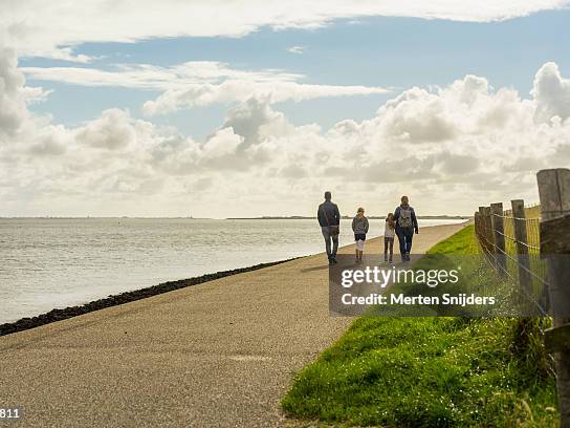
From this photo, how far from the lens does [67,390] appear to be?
8087 millimetres

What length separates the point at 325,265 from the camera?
2459 centimetres

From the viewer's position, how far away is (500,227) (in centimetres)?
1307

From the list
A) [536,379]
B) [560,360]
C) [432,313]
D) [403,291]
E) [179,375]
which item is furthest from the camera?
[403,291]

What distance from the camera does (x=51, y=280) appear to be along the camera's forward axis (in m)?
38.5

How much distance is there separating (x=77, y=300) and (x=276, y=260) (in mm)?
20572

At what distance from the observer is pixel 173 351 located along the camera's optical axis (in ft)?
33.3

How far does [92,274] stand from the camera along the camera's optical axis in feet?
137

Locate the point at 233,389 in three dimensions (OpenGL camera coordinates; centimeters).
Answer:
(-56, -190, -772)

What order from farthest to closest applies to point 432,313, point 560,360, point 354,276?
point 354,276 > point 432,313 > point 560,360

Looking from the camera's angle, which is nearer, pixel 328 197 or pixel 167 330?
pixel 167 330

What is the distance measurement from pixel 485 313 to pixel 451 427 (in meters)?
3.66

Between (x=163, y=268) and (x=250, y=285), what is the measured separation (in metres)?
25.6

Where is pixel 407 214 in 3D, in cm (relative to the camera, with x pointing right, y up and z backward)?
(370, -2, -2172)

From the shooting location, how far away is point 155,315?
47.7 ft

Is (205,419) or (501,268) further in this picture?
(501,268)

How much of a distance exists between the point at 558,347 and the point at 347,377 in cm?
288

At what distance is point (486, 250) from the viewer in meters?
16.5

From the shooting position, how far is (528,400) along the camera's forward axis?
6040 millimetres

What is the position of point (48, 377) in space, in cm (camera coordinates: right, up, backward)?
(-297, -205, -892)

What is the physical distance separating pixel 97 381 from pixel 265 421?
278 centimetres

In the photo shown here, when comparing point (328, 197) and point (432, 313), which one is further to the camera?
point (328, 197)

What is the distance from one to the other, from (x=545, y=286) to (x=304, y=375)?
2.67m
